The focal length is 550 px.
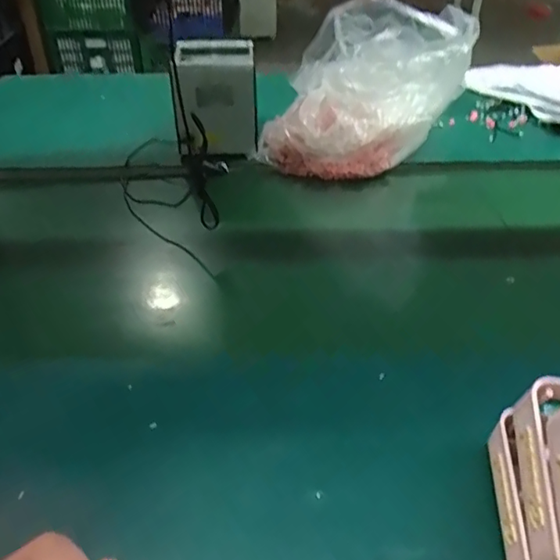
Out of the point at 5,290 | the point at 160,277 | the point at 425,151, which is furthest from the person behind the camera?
the point at 425,151

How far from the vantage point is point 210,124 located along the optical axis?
2.641ft

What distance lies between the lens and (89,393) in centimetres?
53.7

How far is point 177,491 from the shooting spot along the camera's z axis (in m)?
0.447

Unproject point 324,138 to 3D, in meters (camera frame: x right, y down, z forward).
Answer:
(0.064, -0.205, 0.793)

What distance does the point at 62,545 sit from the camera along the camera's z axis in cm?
30.2

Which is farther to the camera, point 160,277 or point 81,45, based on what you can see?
point 81,45

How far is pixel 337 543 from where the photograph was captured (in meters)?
0.417

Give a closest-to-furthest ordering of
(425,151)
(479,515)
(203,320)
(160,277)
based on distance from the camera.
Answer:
(479,515)
(203,320)
(160,277)
(425,151)

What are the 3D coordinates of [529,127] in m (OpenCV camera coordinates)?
(0.426, -0.260, 0.932)

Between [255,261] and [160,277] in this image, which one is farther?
[160,277]

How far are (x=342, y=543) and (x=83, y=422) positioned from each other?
0.284 m

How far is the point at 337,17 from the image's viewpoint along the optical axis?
0.830m

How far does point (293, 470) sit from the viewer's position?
1.486 ft

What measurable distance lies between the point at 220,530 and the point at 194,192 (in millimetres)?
408

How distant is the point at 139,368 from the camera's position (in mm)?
553

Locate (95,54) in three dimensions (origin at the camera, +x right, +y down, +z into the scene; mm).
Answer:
(-780, -955, 2312)

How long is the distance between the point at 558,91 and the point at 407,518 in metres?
0.906

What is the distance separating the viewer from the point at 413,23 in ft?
2.329

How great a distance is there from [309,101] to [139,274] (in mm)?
357

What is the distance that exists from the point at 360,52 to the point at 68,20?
168.1 cm

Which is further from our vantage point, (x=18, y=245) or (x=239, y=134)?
(x=239, y=134)

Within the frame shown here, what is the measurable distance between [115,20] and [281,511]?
2.128m
